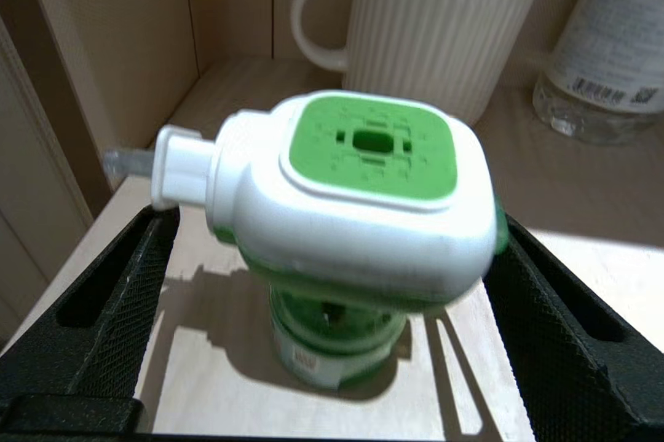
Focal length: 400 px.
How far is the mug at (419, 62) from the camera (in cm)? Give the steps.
Actual span ≈ 10.4 cm
Edges: (312, 62), (505, 62)
Apparent span = 505 − 312 = 193 px
Distance = focal length × actual span / apparent span = 400 × 10.4 / 193 = 21.6 cm
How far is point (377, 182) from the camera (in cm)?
8.0
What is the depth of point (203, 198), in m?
0.090
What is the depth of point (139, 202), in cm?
19.1
